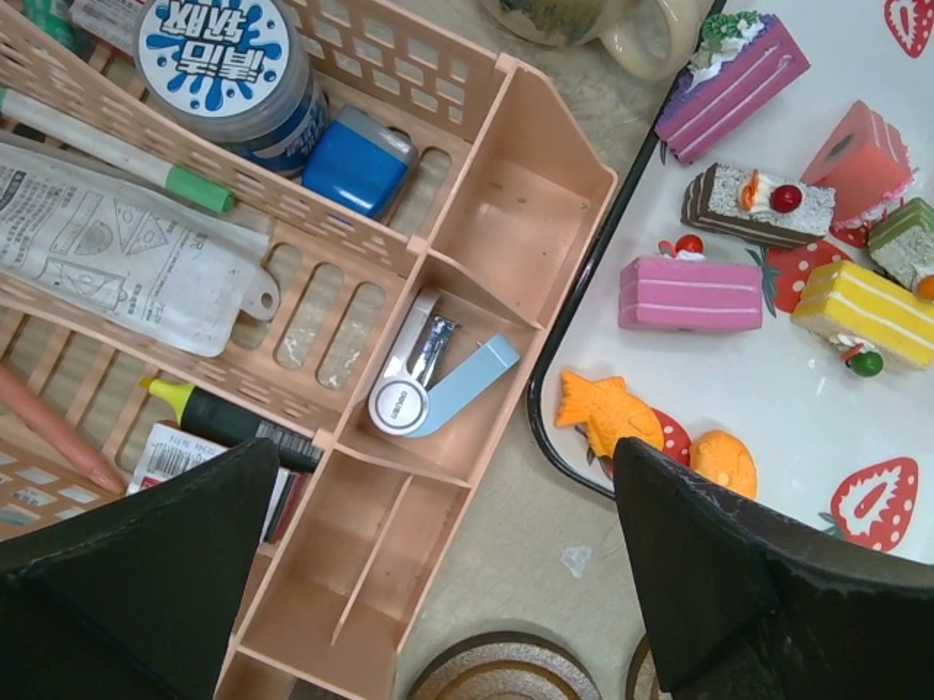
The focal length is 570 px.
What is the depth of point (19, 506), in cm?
22.7
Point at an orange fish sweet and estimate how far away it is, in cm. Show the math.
Position in the image: (601, 404)
Edge pixels: (559, 410), (659, 422)
Size in pixels = √((659 - 559)² + (422 - 410)²) = 101 px
Physical size ≈ 5.1 cm
Depth = focal length × physical size / size in pixels = 570 × 5.1 / 101 = 28.8 cm
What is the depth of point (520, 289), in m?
0.30
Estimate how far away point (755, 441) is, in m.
0.31
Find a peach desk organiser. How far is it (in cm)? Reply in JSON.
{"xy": [336, 594], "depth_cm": 27.6}
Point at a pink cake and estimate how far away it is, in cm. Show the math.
Position in the image: (666, 292)
Edge pixels: (621, 290), (762, 298)
Size in pixels = √((762 - 621)² + (298 - 290)²) = 141 px
Physical size ≈ 7.0 cm
Depth = focal length × physical size / size in pixels = 570 × 7.0 / 141 = 28.3 cm
